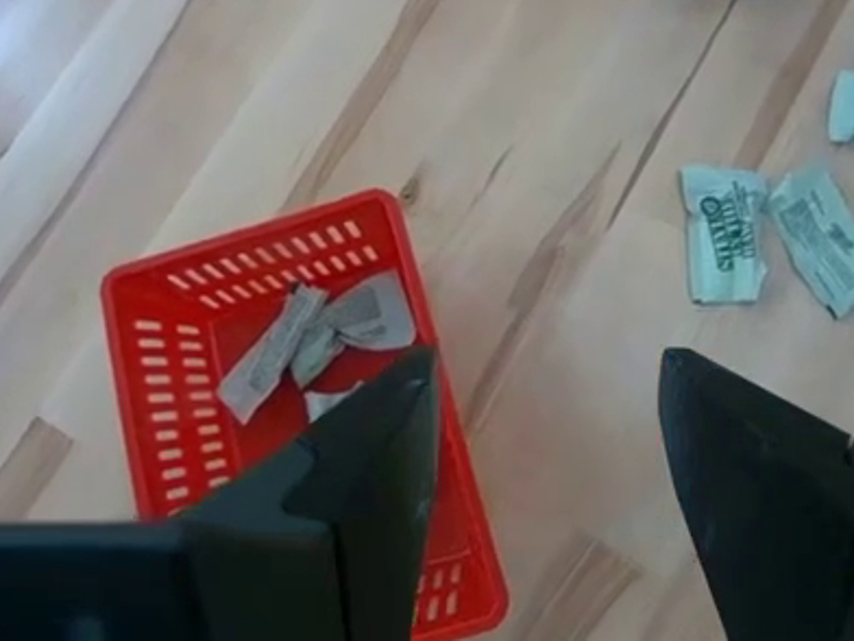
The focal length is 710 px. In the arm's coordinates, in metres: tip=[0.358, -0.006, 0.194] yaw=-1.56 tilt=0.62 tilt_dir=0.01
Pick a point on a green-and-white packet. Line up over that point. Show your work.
Green-and-white packet: at (842, 269)
Going straight down, the gripper lands at: (516, 425)
Offset right in the image ≈ 0.135 m
Offset up in the image ≈ 0.061 m
Image right, in the arm's axes = (cos(yaw), sin(yaw)) = (cos(-1.56), sin(-1.56)) = (0.011, -1.000)
Image up, in the arm's axes = (-sin(yaw), cos(yaw)) = (1.000, 0.011)
Move = offset right × image right + offset up × image up = 0.135 × (0.011, -1.000) + 0.061 × (1.000, 0.011) = (0.062, -0.134) m
Goal = tip + move = (0.358, -0.006) + (0.062, -0.134) = (0.420, -0.140) m
Length of the move = √(0.062² + (-0.134)²) = 0.148 m
Lined up to begin with (within 0.02 m)? 0.148 ≥ 0.02, so no
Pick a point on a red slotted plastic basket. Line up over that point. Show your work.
Red slotted plastic basket: at (192, 299)
Going straight down, the gripper lands at: (516, 425)
Offset right in the image ≈ -0.131 m
Offset up in the image ≈ 0.048 m
Image right, in the arm's axes = (cos(yaw), sin(yaw)) = (cos(-1.56), sin(-1.56)) = (0.011, -1.000)
Image up, in the arm's axes = (-sin(yaw), cos(yaw)) = (1.000, 0.011)
Move = offset right × image right + offset up × image up = -0.131 × (0.011, -1.000) + 0.048 × (1.000, 0.011) = (0.047, 0.132) m
Goal = tip + move = (0.358, -0.006) + (0.047, 0.132) = (0.405, 0.126) m
Length of the move = √(0.047² + 0.132²) = 0.140 m
Lined up to begin with (within 0.02 m)? 0.140 ≥ 0.02, so no
